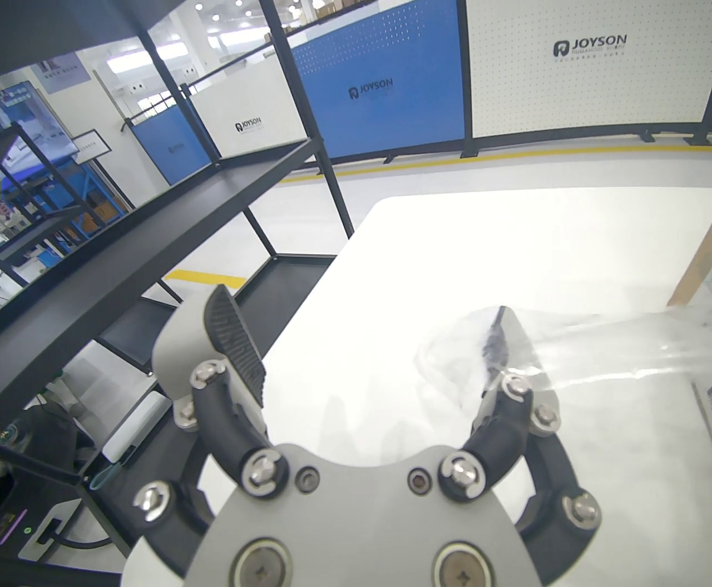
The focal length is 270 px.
Question: Give the depth of the surface at (x=353, y=147) relative to the camera. [metres]
Answer: 2.57 metres

Question: Find the depth of the surface at (x=228, y=21). [metres]
Answer: 3.06 metres

Question: Identify the one closer to the camera: the surface at (x=565, y=453) or the surface at (x=489, y=55).
Answer: The surface at (x=565, y=453)

Question: How far away from the viewer does the surface at (x=201, y=364) sit? [metres]
Answer: 0.09 metres

Question: When you look at this photo, can you tell me which of the two, the surface at (x=118, y=88) or the surface at (x=300, y=90), is positioned farther away from the camera that took it?
Answer: The surface at (x=118, y=88)

Question: how far away is the surface at (x=228, y=21) from the surface at (x=565, y=453)
[metres]
Answer: 4.90 metres

